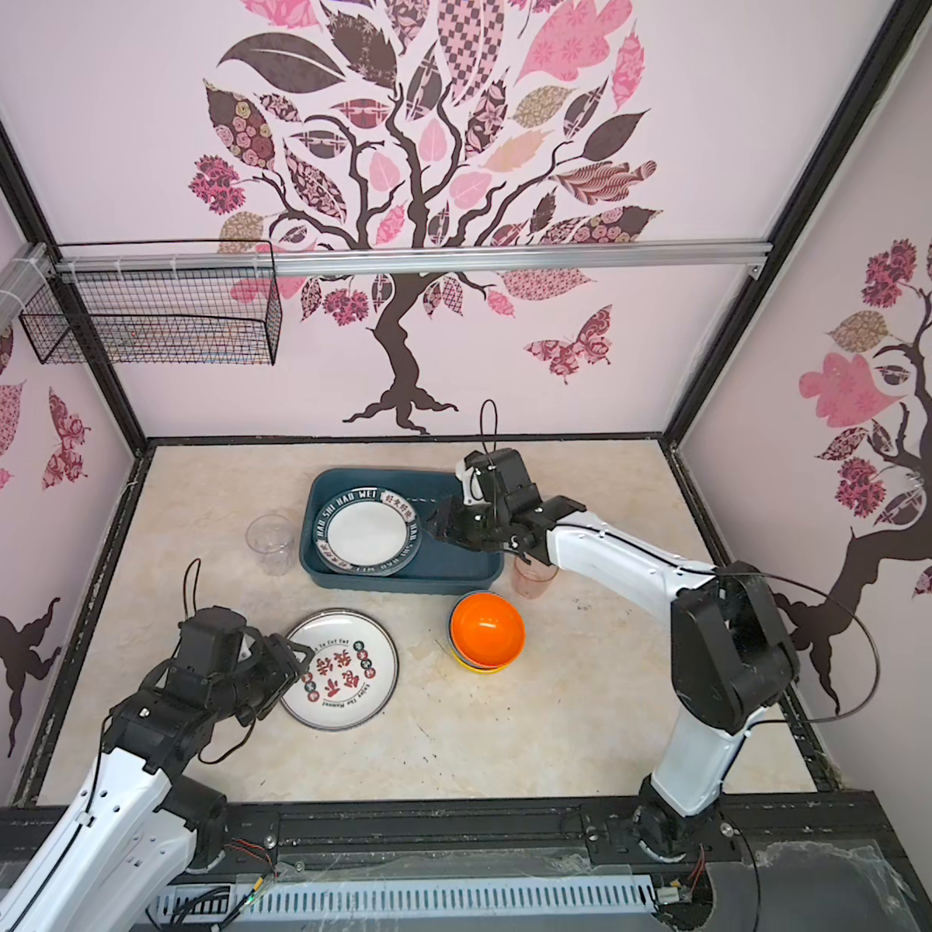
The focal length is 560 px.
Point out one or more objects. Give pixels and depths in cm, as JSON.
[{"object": "clear cup", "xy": [271, 534], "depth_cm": 104.7}, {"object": "orange plastic bowl", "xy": [487, 630], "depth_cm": 86.7}, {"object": "yellow plastic bowl", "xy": [476, 669], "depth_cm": 85.0}, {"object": "black base rail", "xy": [843, 863], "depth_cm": 73.8}, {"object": "black wire basket", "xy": [69, 320], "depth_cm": 99.6}]
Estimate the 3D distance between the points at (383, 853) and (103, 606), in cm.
61.8
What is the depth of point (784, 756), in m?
0.83
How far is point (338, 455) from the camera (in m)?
1.22
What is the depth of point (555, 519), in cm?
66.1
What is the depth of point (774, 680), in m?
0.50
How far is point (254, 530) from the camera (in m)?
0.99
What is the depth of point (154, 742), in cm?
52.6
